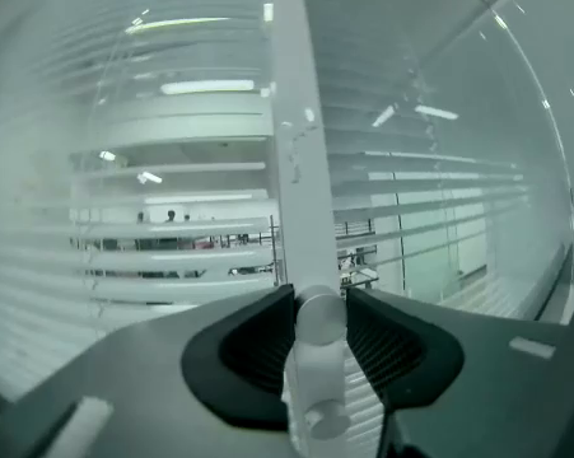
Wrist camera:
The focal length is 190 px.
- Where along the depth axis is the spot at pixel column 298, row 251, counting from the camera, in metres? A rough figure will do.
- around 0.11 metres
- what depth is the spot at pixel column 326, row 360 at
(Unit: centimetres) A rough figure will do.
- around 11 centimetres
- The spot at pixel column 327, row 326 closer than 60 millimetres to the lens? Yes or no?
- no
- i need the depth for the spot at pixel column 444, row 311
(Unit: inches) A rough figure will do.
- around 2 inches
